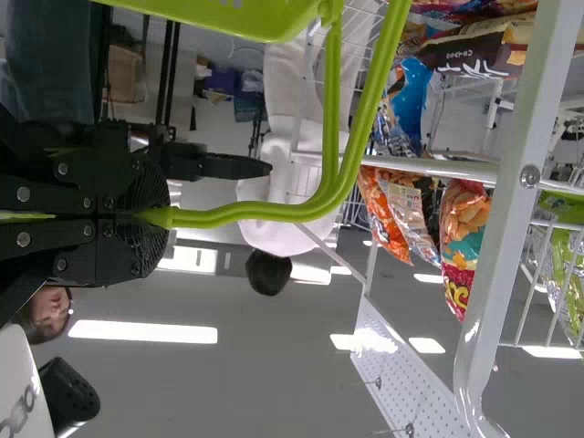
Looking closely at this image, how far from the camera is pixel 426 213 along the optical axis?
579 millimetres

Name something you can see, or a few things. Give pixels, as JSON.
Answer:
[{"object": "white metal rack", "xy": [496, 220]}, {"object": "light-green basket handle", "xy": [261, 215]}, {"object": "green basket", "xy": [220, 17]}]

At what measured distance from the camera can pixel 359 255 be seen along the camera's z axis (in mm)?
5415

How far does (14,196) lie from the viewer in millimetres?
97

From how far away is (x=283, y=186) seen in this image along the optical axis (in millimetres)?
1122
